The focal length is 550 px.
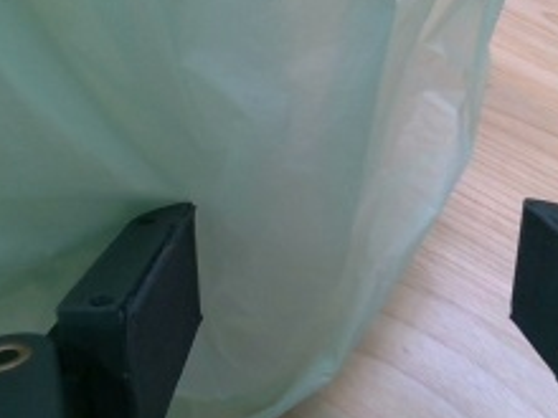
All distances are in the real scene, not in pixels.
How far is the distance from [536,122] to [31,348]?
19.4cm

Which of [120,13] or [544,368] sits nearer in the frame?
[120,13]

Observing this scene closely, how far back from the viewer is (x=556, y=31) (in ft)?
0.776

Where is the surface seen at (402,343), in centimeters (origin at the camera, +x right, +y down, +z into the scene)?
(3.5, 3.8, 15.6)

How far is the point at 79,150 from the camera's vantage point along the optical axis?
83mm

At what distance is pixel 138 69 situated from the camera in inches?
3.17

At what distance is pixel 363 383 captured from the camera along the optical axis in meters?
0.149

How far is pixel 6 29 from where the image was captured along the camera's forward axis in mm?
72

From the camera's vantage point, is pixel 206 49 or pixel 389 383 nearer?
pixel 206 49

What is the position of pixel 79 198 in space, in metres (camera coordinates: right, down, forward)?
(-0.031, -0.002, 0.087)

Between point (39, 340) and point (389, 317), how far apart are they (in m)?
0.112

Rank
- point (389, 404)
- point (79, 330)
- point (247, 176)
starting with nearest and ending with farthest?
point (79, 330) → point (247, 176) → point (389, 404)

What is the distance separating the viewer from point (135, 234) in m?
0.086

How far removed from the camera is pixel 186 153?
0.295 feet

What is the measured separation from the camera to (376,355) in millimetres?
154

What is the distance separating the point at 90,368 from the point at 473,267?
0.131 m

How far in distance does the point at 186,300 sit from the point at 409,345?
8.7 centimetres

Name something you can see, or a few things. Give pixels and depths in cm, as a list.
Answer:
- bag (90, 64): 7.8 cm
